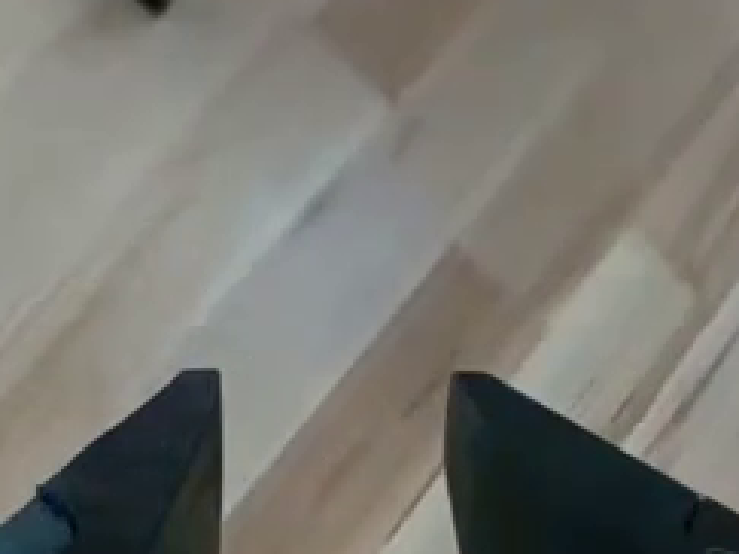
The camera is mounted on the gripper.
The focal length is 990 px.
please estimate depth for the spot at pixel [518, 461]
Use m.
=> Approximately 0.086 meters.
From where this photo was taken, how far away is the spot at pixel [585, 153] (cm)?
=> Approximately 34.8 centimeters.
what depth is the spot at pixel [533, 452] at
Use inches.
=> Approximately 3.4 inches.
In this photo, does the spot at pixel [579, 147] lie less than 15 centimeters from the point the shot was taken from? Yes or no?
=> No.
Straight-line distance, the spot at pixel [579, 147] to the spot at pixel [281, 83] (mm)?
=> Approximately 107 millimeters.
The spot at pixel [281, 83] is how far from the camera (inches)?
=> Approximately 12.3 inches.
